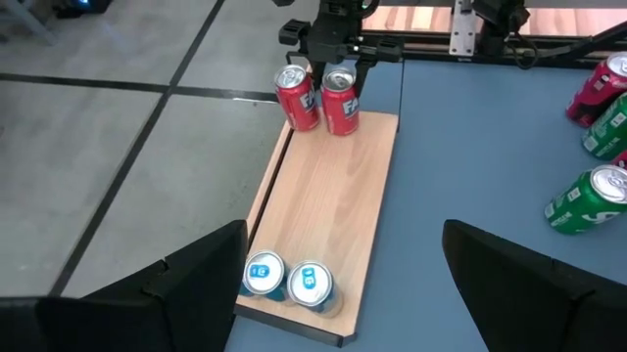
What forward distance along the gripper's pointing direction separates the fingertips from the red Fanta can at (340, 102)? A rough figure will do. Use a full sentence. Depth-wise, along the approach, the red Fanta can at (340, 102) lies in front of the fingers by 0.44 meters.
